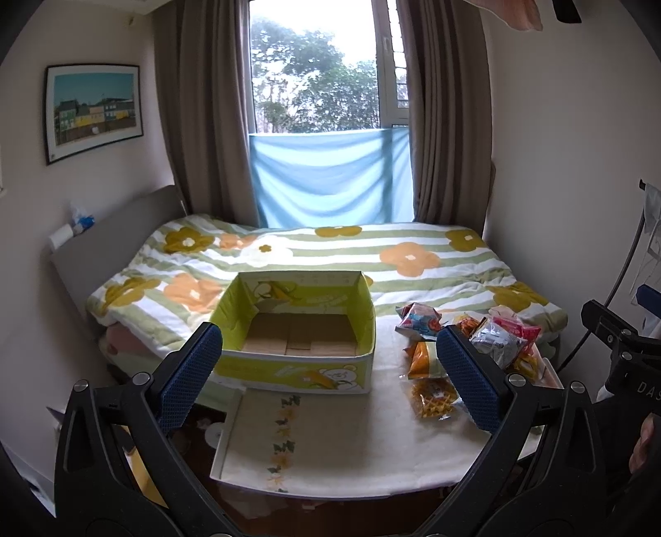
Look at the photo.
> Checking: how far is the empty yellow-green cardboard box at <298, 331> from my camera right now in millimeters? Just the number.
575
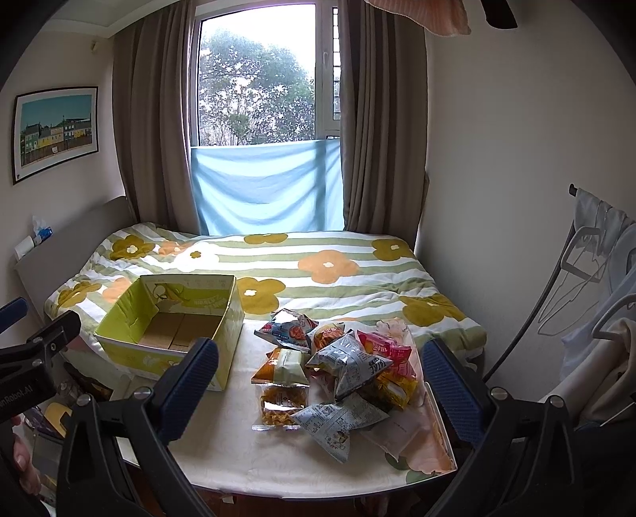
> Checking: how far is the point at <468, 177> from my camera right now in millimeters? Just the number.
875
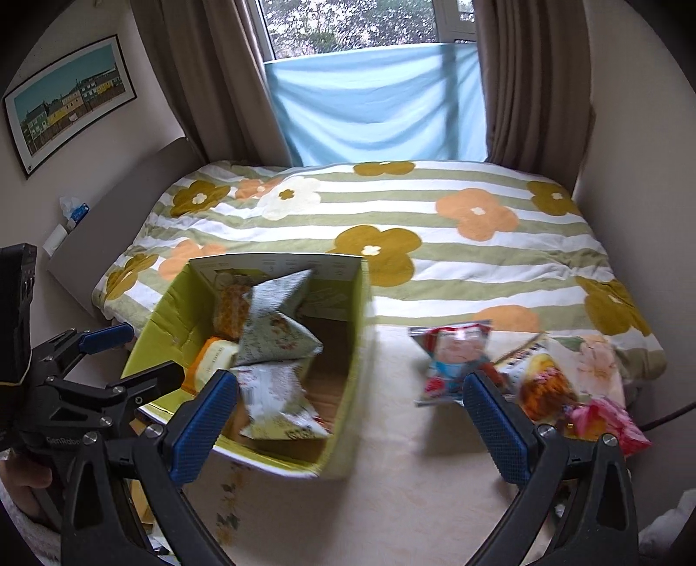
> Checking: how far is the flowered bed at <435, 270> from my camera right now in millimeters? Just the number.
655
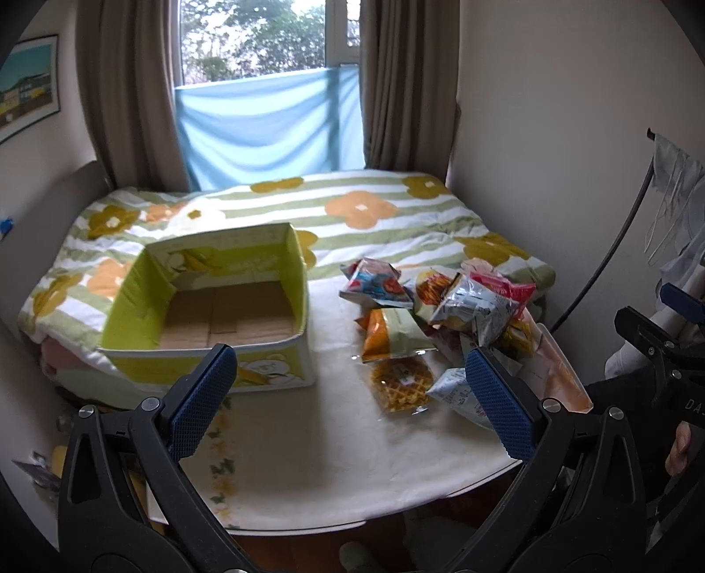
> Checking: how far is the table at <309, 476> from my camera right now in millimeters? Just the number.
261
